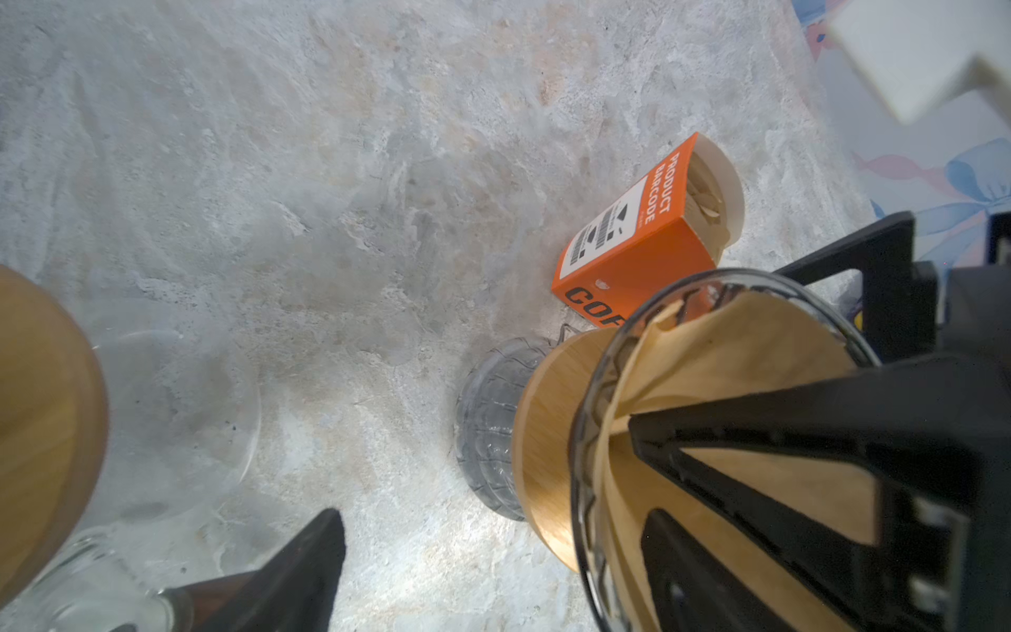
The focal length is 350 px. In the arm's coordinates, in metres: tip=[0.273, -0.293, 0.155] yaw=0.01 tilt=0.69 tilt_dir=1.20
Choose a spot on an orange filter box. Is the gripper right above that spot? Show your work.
Orange filter box: at (658, 238)
Going straight down, the gripper lands at: (427, 444)
Error right in the picture ≈ 0.101 m
Error up in the picture ≈ 0.104 m
Picture right, in the arm's axes = (cos(yaw), sin(yaw)) = (cos(0.01), sin(0.01)) = (1.000, 0.010)
Picture up, in the arm's axes = (-sin(yaw), cos(yaw)) = (-0.010, 1.000)
Move = error right × picture right + error up × picture up = 0.101 × (1.000, 0.010) + 0.104 × (-0.010, 1.000) = (0.100, 0.105) m
New position = tip + move = (0.273, -0.293) + (0.100, 0.105) = (0.373, -0.188) m
Distance to move = √(0.100² + 0.105²) = 0.145 m
Lined up (within 0.02 m)? 0.145 ≥ 0.02, so no
